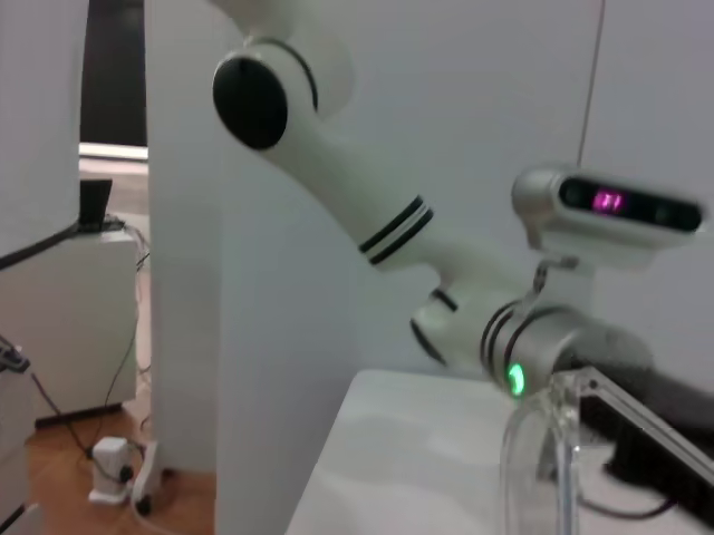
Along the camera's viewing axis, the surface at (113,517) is 1.5 meters out.
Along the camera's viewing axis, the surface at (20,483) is 1.2 meters out.
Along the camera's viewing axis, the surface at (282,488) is 0.8 meters out.
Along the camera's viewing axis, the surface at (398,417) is 0.7 meters out.
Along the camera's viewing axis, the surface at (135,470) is 1.5 meters out.
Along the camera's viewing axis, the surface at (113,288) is 1.8 meters out.
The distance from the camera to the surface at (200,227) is 1.4 meters.
